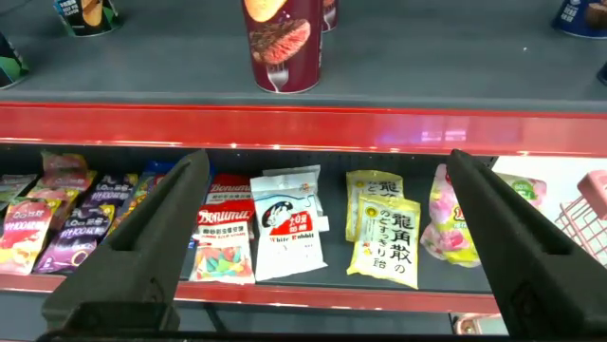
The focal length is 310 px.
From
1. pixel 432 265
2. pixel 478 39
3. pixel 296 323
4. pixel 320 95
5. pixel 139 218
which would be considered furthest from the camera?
pixel 296 323

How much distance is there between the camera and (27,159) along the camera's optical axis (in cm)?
81.3

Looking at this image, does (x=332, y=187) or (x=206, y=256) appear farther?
(x=332, y=187)

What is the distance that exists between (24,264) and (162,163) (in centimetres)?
32.9

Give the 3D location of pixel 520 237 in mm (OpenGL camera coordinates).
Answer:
(58, -17, -80)

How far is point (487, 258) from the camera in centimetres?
9.6

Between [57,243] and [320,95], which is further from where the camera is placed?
[57,243]

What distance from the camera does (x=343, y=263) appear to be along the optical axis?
0.608m

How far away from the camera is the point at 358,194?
0.689 metres

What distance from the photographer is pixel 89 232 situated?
66.0 cm

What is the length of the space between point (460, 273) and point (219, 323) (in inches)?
26.57

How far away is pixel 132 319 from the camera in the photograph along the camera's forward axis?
0.062m

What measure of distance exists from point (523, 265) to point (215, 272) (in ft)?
1.927

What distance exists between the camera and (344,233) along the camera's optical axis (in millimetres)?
658

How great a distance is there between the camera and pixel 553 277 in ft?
0.225

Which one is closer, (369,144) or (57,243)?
(369,144)

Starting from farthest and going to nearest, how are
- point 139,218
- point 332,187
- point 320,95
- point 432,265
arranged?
point 332,187, point 432,265, point 320,95, point 139,218

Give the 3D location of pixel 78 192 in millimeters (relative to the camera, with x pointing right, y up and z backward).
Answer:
(-521, -51, -731)

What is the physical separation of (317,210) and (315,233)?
5.3cm

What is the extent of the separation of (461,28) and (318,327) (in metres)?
0.824

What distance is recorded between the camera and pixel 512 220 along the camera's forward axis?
8.5 cm

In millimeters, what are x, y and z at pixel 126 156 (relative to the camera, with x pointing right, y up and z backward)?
(-429, 36, -770)

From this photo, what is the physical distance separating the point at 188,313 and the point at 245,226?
0.490 meters
